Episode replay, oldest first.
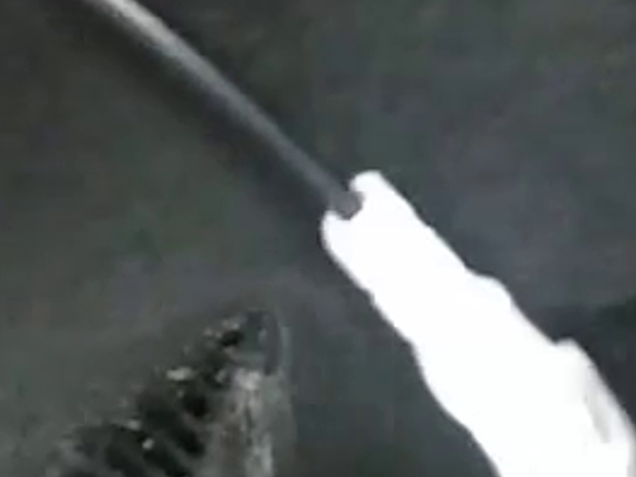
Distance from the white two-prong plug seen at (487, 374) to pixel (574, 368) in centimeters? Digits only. 1.0
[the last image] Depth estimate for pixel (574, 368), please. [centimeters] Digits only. 11.6
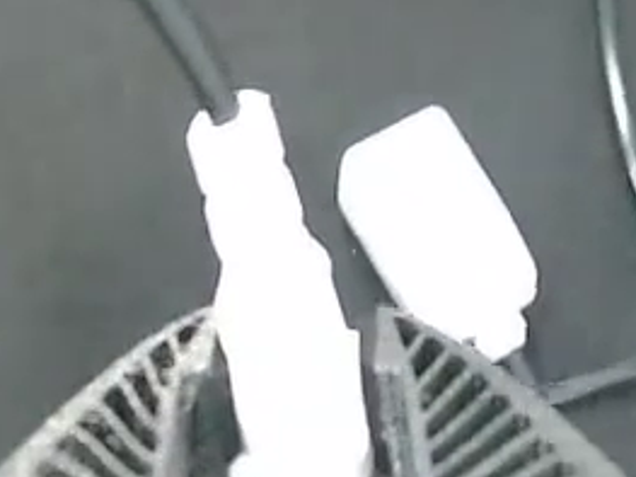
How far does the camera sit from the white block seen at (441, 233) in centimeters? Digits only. 24.5
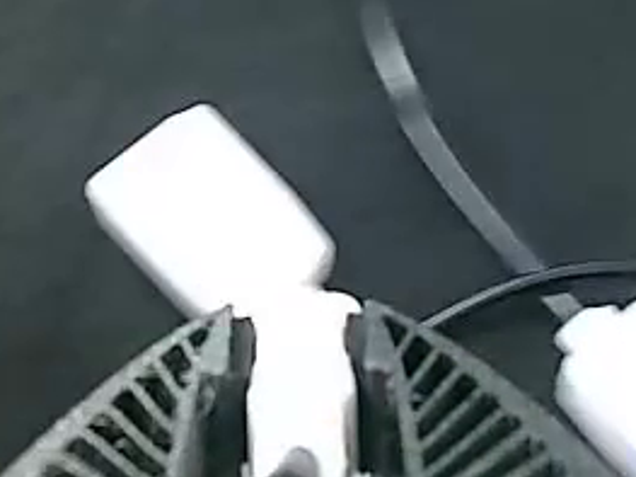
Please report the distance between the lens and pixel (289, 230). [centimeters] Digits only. 23.5
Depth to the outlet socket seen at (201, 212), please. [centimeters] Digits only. 23.5
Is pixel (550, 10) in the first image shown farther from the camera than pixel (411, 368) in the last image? No
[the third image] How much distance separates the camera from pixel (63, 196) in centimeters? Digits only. 26.0
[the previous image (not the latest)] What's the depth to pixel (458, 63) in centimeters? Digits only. 27.9
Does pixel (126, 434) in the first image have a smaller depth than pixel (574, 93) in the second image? Yes
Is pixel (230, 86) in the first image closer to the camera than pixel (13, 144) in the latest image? Yes
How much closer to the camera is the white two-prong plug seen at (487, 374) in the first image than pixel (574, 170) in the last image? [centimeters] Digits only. 13.7
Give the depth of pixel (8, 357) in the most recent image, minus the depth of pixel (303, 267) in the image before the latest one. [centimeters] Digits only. 12.6
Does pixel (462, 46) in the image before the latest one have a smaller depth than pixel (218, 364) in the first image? No
